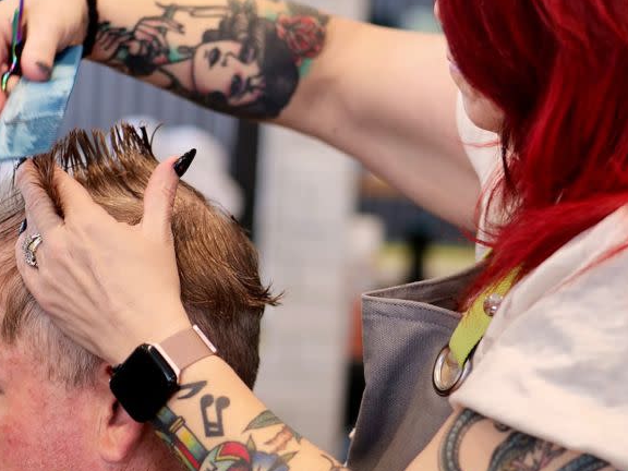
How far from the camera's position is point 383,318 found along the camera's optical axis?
4.27ft

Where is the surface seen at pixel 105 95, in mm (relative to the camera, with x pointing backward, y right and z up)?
(-3495, -591, 397)

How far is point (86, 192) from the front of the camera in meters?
1.26

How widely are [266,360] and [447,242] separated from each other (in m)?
0.74

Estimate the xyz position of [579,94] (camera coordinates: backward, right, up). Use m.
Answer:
(-1.04, 0.22, 0.12)

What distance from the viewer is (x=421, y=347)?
50.9 inches

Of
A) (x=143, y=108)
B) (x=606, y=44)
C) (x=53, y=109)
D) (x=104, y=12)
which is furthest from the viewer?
(x=143, y=108)

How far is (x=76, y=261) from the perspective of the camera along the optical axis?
1.19 m

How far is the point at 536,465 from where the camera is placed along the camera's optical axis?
1003 mm

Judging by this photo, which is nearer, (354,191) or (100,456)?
(100,456)

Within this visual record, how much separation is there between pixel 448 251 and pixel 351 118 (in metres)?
2.26

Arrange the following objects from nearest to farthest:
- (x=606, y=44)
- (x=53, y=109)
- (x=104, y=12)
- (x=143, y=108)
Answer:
(x=606, y=44)
(x=53, y=109)
(x=104, y=12)
(x=143, y=108)

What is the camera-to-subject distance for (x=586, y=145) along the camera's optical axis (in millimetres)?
1050

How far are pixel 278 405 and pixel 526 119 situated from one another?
8.59ft

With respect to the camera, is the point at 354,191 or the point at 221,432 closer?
the point at 221,432

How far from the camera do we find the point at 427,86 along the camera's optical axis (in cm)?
163

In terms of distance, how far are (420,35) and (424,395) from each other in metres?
0.61

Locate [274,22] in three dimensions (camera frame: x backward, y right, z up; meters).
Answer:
(-1.67, -0.05, 0.29)

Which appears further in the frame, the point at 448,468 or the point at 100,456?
the point at 100,456

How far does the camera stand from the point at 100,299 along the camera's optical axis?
1.17 meters

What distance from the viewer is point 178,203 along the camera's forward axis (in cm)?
142

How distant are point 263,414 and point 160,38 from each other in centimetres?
64

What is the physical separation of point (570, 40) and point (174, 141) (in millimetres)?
2516
